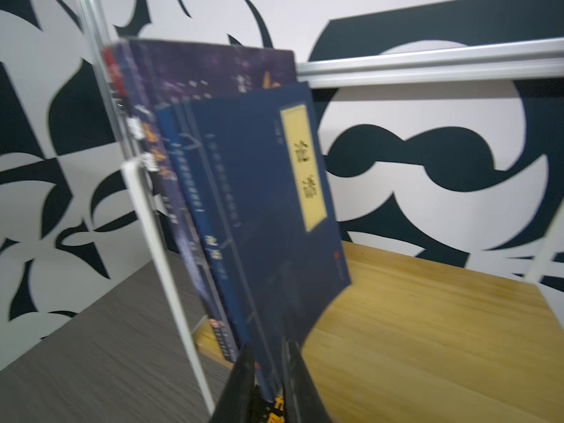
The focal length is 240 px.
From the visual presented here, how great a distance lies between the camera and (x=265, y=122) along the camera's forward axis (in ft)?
0.519

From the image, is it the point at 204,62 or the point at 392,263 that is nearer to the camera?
the point at 204,62

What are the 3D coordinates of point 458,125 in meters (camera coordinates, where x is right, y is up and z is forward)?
(0.220, 0.101, 0.310)

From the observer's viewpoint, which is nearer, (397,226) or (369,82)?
(369,82)

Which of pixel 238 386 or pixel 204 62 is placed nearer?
pixel 238 386

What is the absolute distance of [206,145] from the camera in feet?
0.407

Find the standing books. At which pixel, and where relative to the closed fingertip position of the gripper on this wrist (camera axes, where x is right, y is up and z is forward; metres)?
(203, 204), offset (-0.036, 0.055, 0.030)

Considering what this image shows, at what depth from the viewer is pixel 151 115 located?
0.114 meters

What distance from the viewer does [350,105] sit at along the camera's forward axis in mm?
351

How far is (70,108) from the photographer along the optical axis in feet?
1.544

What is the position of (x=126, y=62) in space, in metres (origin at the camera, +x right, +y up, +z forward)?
(-0.072, 0.065, 0.107)

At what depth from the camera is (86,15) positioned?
457 mm

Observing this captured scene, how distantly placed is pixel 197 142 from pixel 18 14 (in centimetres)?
56.3

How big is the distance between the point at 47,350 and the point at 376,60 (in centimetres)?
69.5

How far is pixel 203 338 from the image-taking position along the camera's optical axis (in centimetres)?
20.8

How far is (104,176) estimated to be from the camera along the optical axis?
551 millimetres

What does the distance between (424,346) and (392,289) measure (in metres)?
0.059

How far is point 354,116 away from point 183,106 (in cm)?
29.7
